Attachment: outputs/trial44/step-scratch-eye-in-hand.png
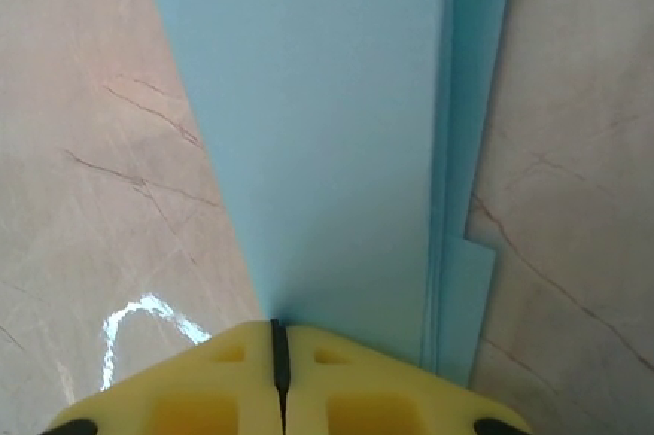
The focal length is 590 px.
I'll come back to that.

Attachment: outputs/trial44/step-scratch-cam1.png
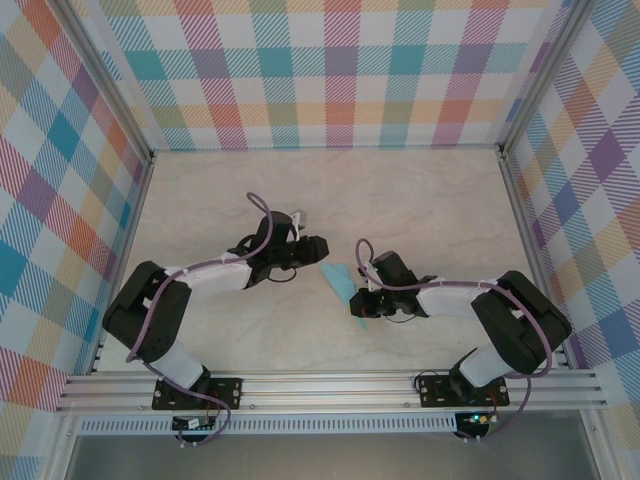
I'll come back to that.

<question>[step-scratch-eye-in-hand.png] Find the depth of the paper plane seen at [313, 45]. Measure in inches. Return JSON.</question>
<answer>{"estimate_in": 3.1}</answer>
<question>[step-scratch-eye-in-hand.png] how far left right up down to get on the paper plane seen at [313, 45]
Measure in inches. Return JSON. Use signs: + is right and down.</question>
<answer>{"right_in": 0.1, "down_in": -1.9}</answer>
